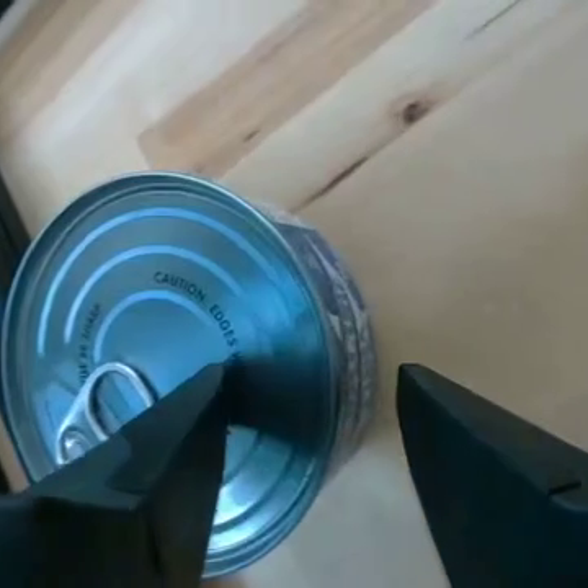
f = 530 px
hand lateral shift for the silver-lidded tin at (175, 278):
1.1 inches to the left
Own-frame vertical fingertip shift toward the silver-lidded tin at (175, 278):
up
